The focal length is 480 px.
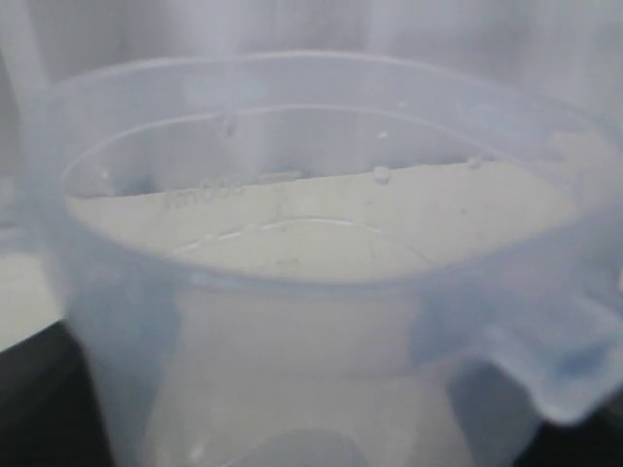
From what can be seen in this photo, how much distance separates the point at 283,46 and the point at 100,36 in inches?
5.03

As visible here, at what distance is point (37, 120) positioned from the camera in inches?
13.65

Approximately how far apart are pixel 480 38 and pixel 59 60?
32.5cm

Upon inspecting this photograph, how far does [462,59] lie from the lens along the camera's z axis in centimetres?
41.1

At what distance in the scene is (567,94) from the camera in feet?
1.50

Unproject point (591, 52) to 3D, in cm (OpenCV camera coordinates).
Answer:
(25.6, -14.5, 43.9)

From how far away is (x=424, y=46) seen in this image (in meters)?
0.40

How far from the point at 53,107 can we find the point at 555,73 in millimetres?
421

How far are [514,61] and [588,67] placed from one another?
81 millimetres

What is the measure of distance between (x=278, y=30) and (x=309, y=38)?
0.080 feet

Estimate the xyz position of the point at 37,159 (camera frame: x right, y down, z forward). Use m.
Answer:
(-0.199, -0.039, 0.354)

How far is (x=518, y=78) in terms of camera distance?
0.43 m

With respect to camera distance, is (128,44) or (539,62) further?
(539,62)

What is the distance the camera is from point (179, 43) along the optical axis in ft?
1.12

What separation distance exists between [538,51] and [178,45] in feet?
1.00

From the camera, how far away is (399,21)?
1.250ft

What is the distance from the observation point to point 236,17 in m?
0.34

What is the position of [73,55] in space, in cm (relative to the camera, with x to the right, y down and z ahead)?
(-16.1, -10.6, 33.0)

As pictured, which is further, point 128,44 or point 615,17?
point 615,17

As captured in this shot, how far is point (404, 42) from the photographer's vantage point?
1.285 ft
